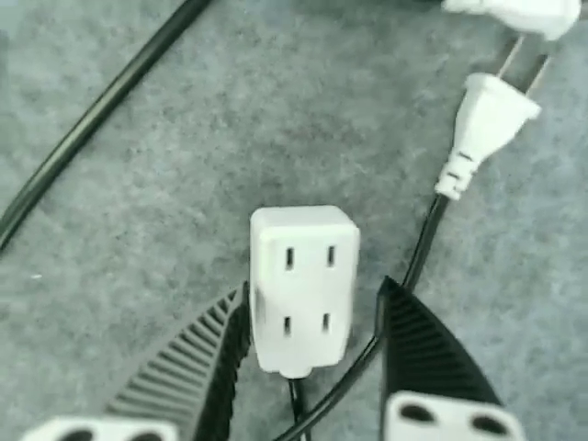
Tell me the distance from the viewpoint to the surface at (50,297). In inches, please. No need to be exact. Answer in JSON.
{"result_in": 5}

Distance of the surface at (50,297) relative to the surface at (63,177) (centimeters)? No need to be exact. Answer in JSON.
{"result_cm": 4}

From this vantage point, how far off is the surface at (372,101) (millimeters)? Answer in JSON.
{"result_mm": 135}

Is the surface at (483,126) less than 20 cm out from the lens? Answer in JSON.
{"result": true}

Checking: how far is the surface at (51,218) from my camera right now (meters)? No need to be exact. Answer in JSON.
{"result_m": 0.12}

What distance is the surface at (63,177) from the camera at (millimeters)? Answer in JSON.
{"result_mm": 120}

